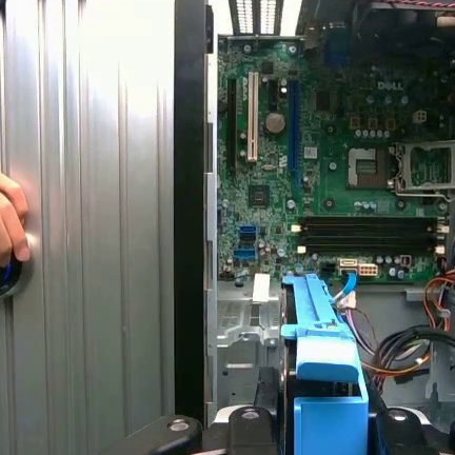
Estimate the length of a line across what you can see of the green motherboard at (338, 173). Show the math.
Actual size ≈ 21.2 cm
Opposite edges: (336, 277), (341, 66)
Size in the image = √((341 - 336)² + (277 - 66)²) = 211 px
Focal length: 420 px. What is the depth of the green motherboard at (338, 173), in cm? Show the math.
Distance = focal length · actual size / size in the image = 420 · 21.2 / 211 = 42.2 cm
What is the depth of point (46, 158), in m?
0.423
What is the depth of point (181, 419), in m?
0.106
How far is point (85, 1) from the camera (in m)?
0.418
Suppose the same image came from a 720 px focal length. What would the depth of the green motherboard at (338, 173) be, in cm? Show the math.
Distance = focal length · actual size / size in the image = 720 · 21.2 / 211 = 72.3 cm
